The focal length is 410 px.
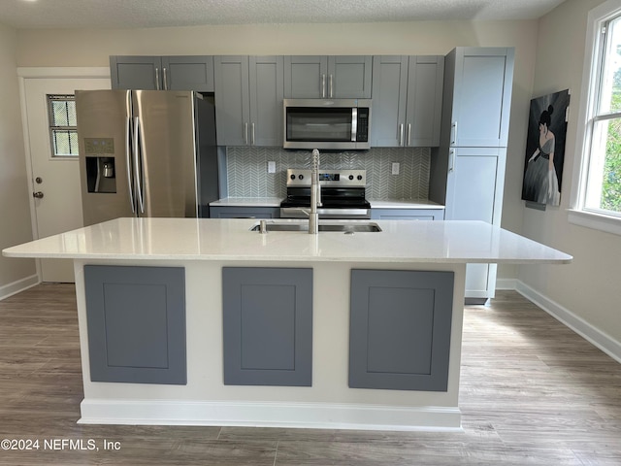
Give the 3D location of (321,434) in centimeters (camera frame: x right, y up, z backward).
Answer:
(5, -92, -187)

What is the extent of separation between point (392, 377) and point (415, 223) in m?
0.90

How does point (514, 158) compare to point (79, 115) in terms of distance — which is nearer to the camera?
point (79, 115)

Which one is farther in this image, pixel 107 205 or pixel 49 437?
pixel 107 205

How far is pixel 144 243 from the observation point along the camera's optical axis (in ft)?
5.90

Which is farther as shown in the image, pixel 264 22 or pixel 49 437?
pixel 264 22

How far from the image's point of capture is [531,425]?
6.41 ft

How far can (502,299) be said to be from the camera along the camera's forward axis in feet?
12.6

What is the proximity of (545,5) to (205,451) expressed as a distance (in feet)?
13.3

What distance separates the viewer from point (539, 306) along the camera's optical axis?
365 centimetres

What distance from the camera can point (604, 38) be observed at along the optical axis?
2908 mm

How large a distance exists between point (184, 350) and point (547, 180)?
3.24 metres

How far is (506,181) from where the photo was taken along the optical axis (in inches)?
157

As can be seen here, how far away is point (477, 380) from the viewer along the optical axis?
2.38m

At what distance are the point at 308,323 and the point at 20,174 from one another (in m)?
3.69

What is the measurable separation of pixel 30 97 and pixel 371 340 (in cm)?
410

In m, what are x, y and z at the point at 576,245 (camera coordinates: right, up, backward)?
(2.04, -0.09, -3.14)

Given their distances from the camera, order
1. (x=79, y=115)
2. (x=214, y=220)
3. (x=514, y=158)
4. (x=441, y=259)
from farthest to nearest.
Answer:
1. (x=514, y=158)
2. (x=79, y=115)
3. (x=214, y=220)
4. (x=441, y=259)

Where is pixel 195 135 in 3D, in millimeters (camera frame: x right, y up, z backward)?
(-924, 784, -3295)

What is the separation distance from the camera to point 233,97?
3.68 metres

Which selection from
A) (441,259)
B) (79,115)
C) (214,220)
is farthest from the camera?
(79,115)

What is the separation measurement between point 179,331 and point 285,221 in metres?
0.86

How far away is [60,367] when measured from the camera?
2490mm
